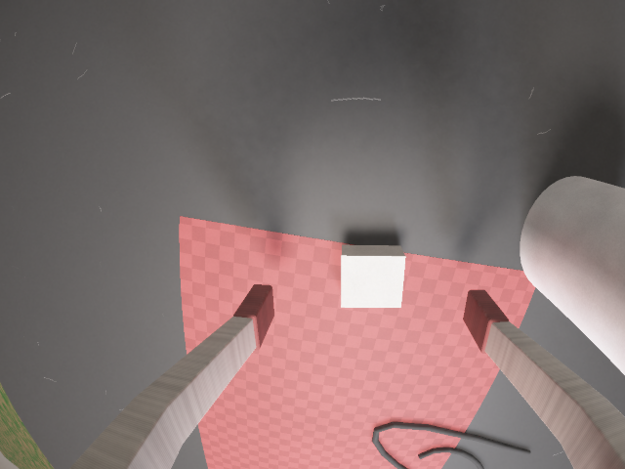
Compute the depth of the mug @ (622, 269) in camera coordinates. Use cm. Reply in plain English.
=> Looks like 8.4 cm.
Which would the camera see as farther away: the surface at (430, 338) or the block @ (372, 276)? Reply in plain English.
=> The surface at (430, 338) is farther.
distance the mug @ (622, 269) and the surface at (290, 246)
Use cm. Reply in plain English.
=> It comes to 16.4 cm.
